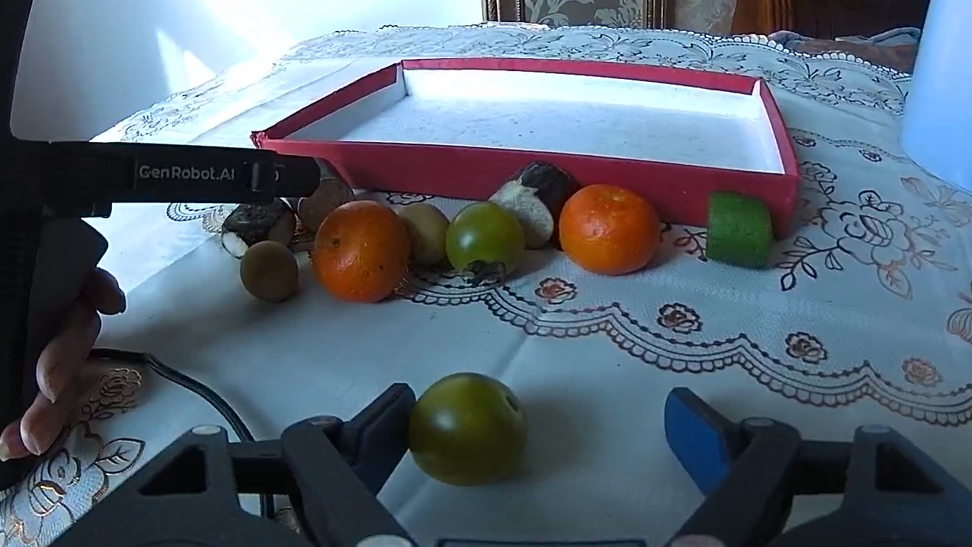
Q: To start with the leftmost of the two items in the image, which should the arm pick up, the small green-yellow round fruit seen at (267,272) or the small green round fruit seen at (467,424)?
A: the small green-yellow round fruit
Q: Turning the picture 90 degrees anticlockwise into portrait, which half would hold the small green-yellow round fruit seen at (267,272), the bottom or top?
A: bottom
Q: If paint floods the photo upward from the bottom, does the orange seen at (610,230) stay clear of it longer than the small green round fruit seen at (467,424)?
A: yes
